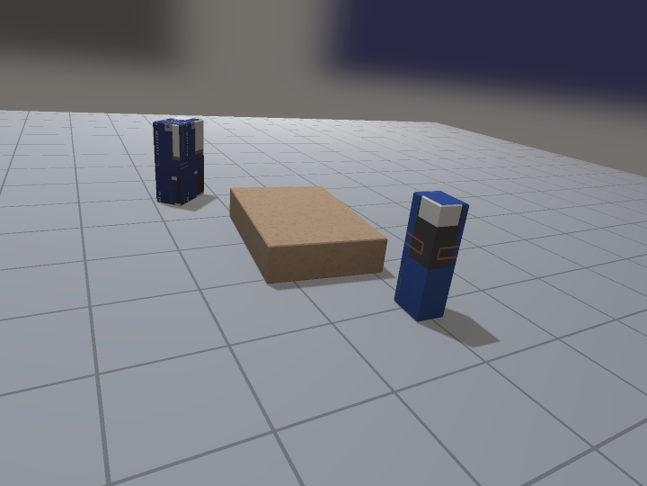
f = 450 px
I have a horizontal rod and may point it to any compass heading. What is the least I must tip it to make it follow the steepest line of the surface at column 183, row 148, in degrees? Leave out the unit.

90

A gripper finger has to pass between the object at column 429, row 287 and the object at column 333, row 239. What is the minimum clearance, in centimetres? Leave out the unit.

3.6

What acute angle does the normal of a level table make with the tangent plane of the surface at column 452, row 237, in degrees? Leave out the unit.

0

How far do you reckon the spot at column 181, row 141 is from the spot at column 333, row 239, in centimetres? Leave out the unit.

17.5

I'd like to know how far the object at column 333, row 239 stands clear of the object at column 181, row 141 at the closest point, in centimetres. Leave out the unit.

4.8

